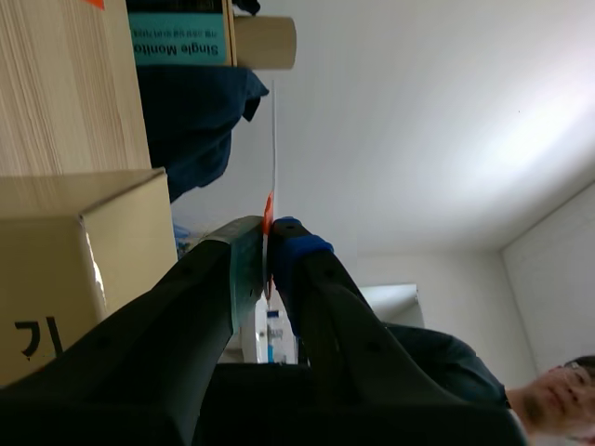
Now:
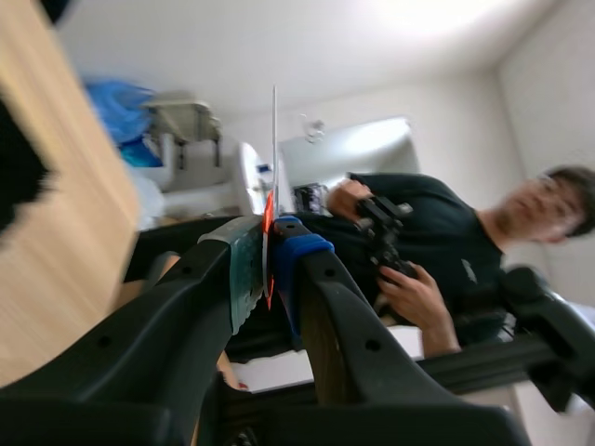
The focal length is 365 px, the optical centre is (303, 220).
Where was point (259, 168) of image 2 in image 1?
[269, 314]
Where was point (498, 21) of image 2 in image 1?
[503, 216]
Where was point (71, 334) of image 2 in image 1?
out of view
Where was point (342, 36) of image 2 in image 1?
[365, 210]
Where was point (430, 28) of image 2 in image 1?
[443, 213]
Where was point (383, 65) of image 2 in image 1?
[398, 236]
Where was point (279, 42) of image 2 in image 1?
[309, 208]
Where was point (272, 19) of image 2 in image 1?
[308, 191]
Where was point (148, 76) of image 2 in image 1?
[187, 218]
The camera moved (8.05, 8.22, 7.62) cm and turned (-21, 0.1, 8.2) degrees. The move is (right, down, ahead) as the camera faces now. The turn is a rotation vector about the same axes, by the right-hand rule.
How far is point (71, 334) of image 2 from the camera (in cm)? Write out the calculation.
In image 1: out of view, so can't triangulate
Depth ≈ 33.3 cm
